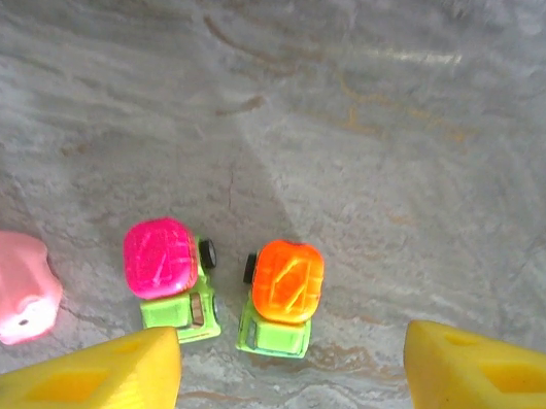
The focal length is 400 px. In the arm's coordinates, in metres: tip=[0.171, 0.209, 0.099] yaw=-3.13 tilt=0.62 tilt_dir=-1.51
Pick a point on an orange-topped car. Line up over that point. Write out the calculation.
Orange-topped car: pixel (285, 295)
Where the gripper would land: (297, 315)
Error right in the picture ≈ -0.004 m
Error up in the picture ≈ 0.008 m
Picture right, in the arm's axes = (cos(yaw), sin(yaw)) = (cos(-3.13), sin(-3.13)) = (-1.000, -0.012)
Picture up, in the arm's axes = (-sin(yaw), cos(yaw)) = (0.012, -1.000)
Move = error right · picture right + error up · picture up = -0.004 · (-1.000, -0.012) + 0.008 · (0.012, -1.000) = (0.004, -0.008) m
New position = tip + move = (0.171, 0.209) + (0.004, -0.008) = (0.175, 0.201) m
Length of the move = √(0.004² + (-0.008)²) = 0.009 m
Lined up to begin with (within 0.02 m)? 0.009 < 0.02, so yes
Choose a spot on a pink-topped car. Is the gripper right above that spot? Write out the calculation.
Pink-topped car: pixel (169, 274)
Where the gripper would land: (297, 315)
Error right in the picture ≈ -0.046 m
Error up in the picture ≈ 0.016 m
Picture right, in the arm's axes = (cos(yaw), sin(yaw)) = (cos(-3.13), sin(-3.13)) = (-1.000, -0.012)
Picture up, in the arm's axes = (-sin(yaw), cos(yaw)) = (0.012, -1.000)
Move = error right · picture right + error up · picture up = -0.046 · (-1.000, -0.012) + 0.016 · (0.012, -1.000) = (0.046, -0.015) m
New position = tip + move = (0.171, 0.209) + (0.046, -0.015) = (0.217, 0.194) m
Length of the move = √(0.046² + (-0.015)²) = 0.048 m
Lined up (within 0.02 m)? 0.048 ≥ 0.02, so no
